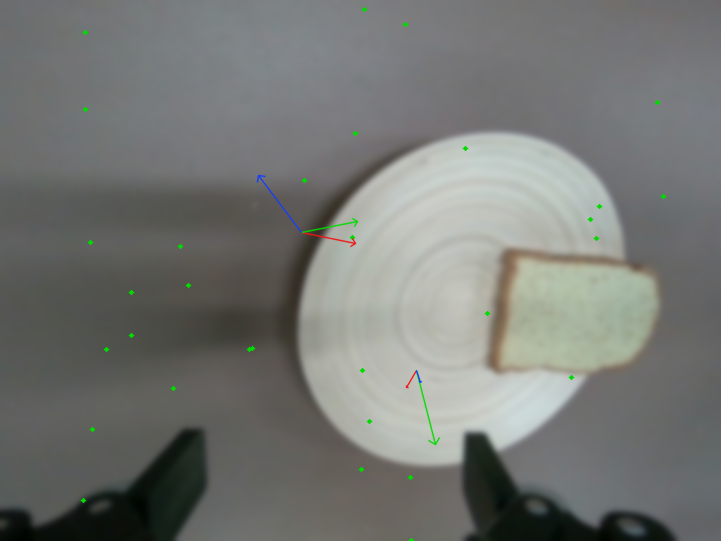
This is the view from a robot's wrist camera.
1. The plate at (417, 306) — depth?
Seen from the camera, the plate at (417, 306) lies at a depth of 38.0 centimeters.
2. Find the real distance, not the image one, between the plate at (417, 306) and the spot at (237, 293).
The estimated distance from the spot at (237, 293) to the plate at (417, 306) is 15.1 centimeters.
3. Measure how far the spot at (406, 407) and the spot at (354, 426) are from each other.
From the spot at (406, 407) to the spot at (354, 426) it is 5.3 centimeters.
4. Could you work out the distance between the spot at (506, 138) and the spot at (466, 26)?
The segment joining the spot at (506, 138) and the spot at (466, 26) has a length of 9.2 centimeters.
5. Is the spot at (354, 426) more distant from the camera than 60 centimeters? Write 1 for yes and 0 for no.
0
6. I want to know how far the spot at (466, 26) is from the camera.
The spot at (466, 26) has a depth from the camera of 32.8 centimeters.
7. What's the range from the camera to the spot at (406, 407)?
From where the picture was taken, the spot at (406, 407) is about 39.7 centimeters away.
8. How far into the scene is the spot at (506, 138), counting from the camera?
The spot at (506, 138) is at a depth of 32.0 centimeters.
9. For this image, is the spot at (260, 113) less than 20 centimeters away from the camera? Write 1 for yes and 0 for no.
0
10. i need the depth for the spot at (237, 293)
The photo places the spot at (237, 293) at a depth of 34.3 centimeters.
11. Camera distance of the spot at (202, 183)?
The estimated depth of the spot at (202, 183) from the camera is 31.1 centimeters.
